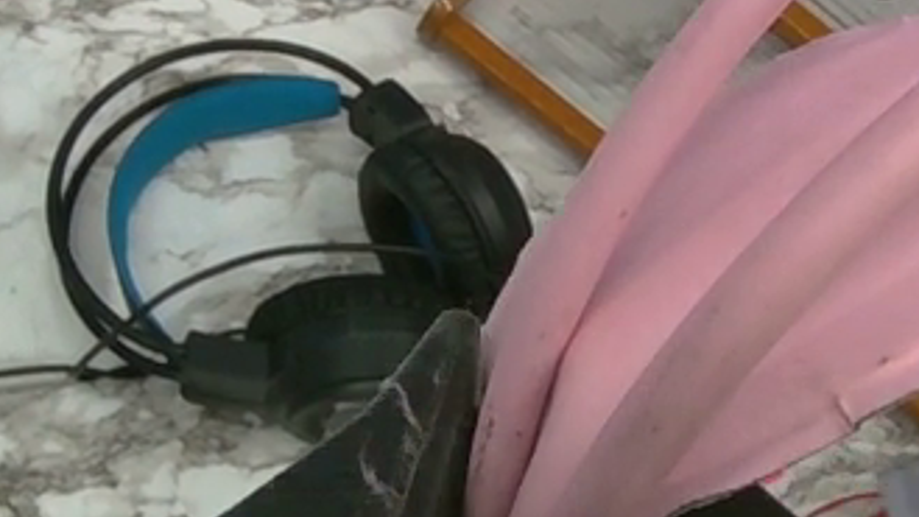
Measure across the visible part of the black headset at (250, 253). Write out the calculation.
Actual span ≈ 17.7 cm
Opposite edges: (160, 376), (378, 82)
Span in the image = √((378 − 160)² + (376 − 82)²) = 366 px
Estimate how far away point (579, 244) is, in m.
0.100
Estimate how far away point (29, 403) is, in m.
0.546
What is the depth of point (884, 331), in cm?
8.8
